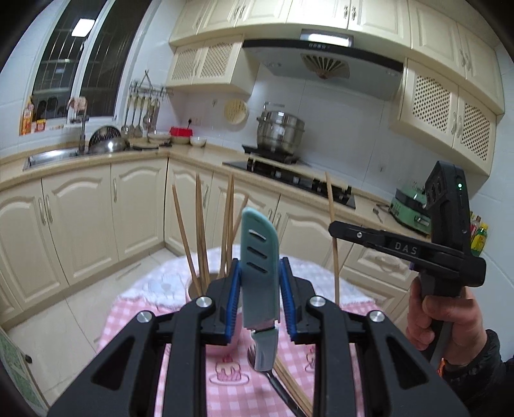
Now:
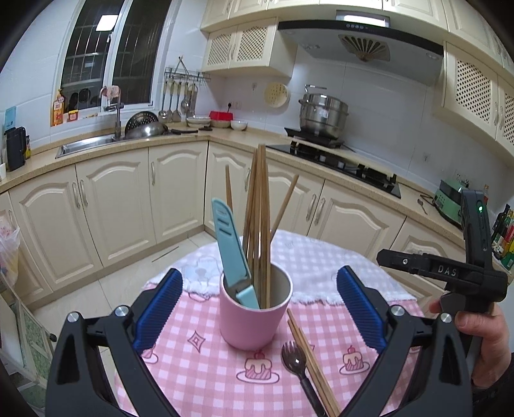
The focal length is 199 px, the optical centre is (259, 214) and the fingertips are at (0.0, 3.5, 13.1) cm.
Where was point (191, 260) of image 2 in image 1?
[156, 276]
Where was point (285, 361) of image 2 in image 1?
[252, 363]
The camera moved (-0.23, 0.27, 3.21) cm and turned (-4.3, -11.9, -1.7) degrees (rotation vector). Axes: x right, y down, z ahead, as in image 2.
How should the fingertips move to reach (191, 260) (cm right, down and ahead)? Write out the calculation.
Same point in image 1: (156, 276)
Lens distortion: too large to triangulate
Estimated depth ≈ 35.3 cm
Right of the camera ≈ -12.8 cm
Down from the camera ≈ 8.7 cm
Offset = (right, down, depth) - fingertips = (-12.8, 8.7, 35.3) - (0.0, 3.5, 13.1) = (-12.8, 5.2, 22.2) cm
Between the fingers? no
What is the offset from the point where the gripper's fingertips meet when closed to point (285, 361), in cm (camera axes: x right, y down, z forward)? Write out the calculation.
Same point in image 1: (252, 363)
Lens distortion: too large to triangulate
Estimated depth ≈ 20.9 cm
Right of the camera ≈ 3.5 cm
Down from the camera ≈ 19.5 cm
Offset = (right, down, depth) - fingertips = (3.5, 19.5, 20.9) - (0.0, 3.5, 13.1) = (3.5, 16.0, 7.8) cm
Between the fingers? no
